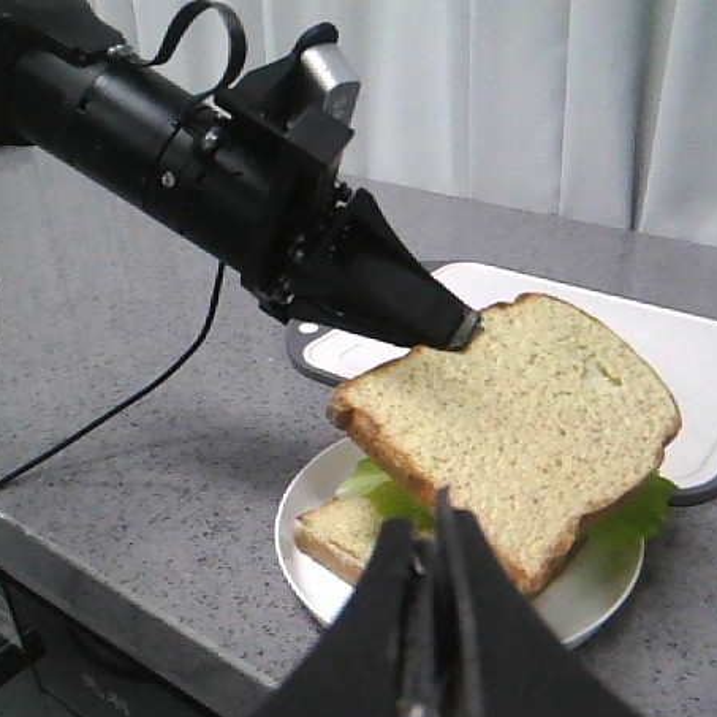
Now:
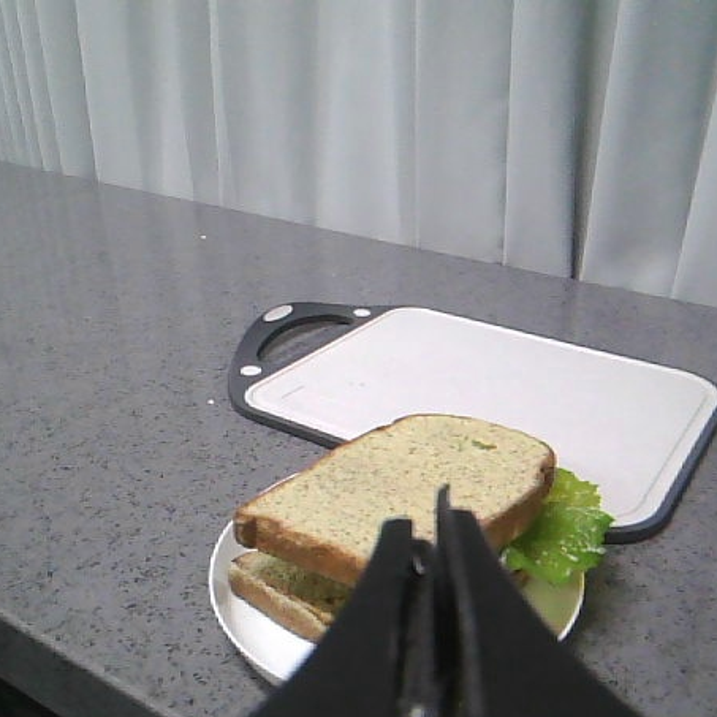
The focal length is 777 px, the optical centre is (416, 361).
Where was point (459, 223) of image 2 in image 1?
[514, 174]
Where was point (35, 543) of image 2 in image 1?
[109, 497]
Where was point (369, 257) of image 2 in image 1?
[422, 210]
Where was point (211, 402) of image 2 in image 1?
[270, 360]
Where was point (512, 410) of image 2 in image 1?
hidden
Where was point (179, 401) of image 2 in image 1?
[239, 358]
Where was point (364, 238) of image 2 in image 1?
[417, 190]
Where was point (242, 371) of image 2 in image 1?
[300, 328]
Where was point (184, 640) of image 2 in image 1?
[252, 593]
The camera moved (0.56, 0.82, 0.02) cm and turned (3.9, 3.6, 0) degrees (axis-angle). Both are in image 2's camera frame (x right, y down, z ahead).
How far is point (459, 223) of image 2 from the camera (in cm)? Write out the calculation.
Match in image 1: (514, 174)
Lens distortion: small
Without the rotation = (514, 174) rotated by (-3.9, -3.6, 0) degrees = (464, 230)
Parallax in y = 230 - 223 = 7 px, too small to triangulate
Depth: about 89.3 cm
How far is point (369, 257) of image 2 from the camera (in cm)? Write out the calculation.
Match in image 1: (422, 210)
Lens distortion: small
Without the rotation = (422, 210) rotated by (-3.9, -3.6, 0) degrees = (373, 264)
Parallax in y = 264 - 257 = 7 px, too small to triangulate
Depth: about 89.5 cm
